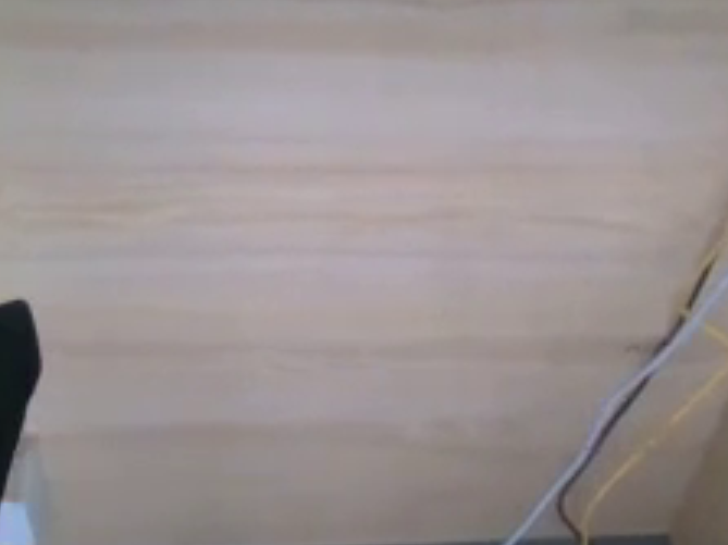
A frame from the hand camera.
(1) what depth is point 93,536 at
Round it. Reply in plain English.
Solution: Estimated at 116 centimeters.
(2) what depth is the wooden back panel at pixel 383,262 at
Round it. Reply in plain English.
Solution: Estimated at 95 centimeters.
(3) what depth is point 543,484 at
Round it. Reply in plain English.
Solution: Estimated at 117 centimeters.
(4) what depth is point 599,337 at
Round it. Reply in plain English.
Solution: Estimated at 103 centimeters.
